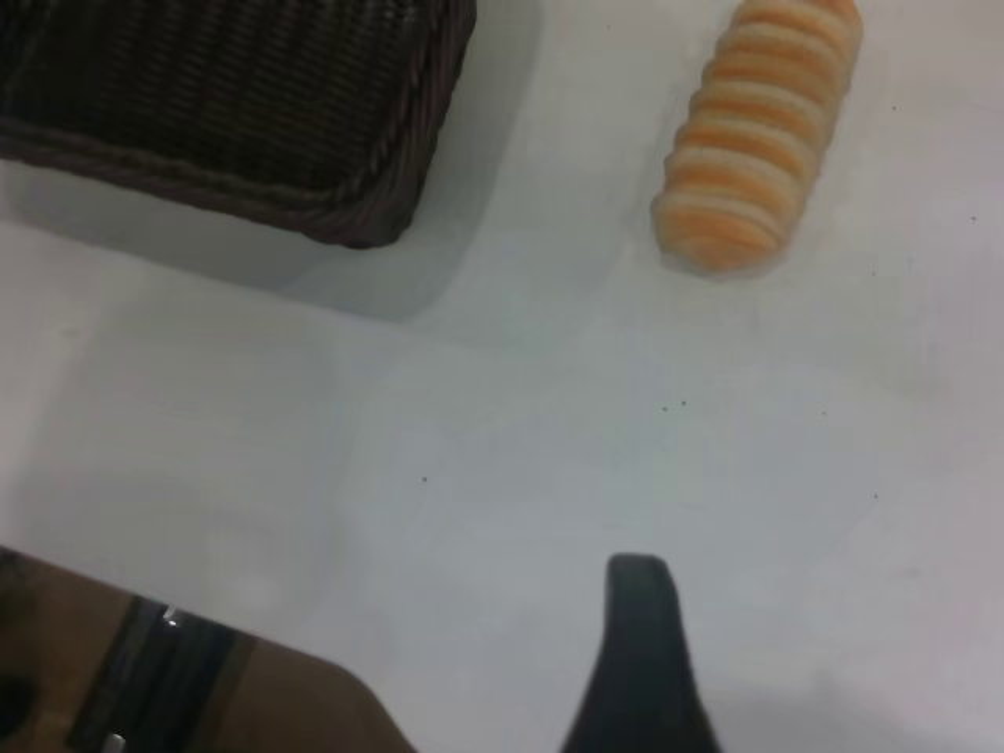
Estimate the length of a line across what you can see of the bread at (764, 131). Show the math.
Real size ≈ 6.3 cm
Edges: (691, 102), (825, 155)
Size in the image = √((825 - 691)² + (155 - 102)²) = 144 px
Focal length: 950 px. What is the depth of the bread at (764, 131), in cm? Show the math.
Depth = focal length × real size / size in the image = 950 × 6.3 / 144 = 41.6 cm
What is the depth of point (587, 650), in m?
0.396
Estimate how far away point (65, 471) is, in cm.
44.8
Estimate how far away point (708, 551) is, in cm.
40.2
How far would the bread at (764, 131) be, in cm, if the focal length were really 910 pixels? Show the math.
Depth = focal length × real size / size in the image = 910 × 6.3 / 144 = 39.8 cm
